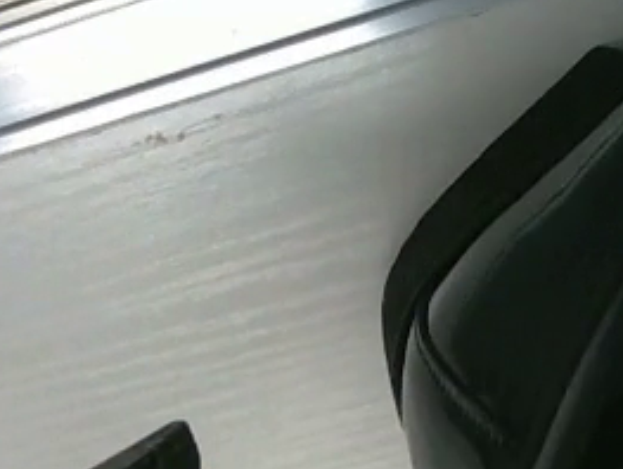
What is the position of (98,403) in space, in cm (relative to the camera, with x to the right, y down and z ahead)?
(-5.0, 4.1, 22.7)

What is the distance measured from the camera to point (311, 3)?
20.1cm

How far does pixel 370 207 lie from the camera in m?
0.21

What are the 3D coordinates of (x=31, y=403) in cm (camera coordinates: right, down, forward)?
(-6.6, 4.1, 22.9)

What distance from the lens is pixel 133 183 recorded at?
214mm

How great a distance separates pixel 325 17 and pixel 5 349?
0.351ft

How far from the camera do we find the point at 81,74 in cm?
21.0

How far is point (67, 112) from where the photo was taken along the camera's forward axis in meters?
0.21

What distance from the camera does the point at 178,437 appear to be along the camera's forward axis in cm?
14.4

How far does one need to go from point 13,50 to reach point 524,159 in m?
0.11

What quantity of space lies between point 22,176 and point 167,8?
0.162ft

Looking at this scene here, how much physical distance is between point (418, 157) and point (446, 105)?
0.01m

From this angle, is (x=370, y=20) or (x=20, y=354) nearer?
(x=370, y=20)

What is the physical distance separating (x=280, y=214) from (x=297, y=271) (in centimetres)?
1.4

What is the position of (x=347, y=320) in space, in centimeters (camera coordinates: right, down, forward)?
(0.9, 2.0, 21.6)

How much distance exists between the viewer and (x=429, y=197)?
20.7 centimetres

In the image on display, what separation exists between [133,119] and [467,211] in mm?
75

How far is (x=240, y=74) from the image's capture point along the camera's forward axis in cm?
20.6

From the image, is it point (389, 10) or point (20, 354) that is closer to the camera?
point (389, 10)

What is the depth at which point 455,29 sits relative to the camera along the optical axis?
7.82 inches
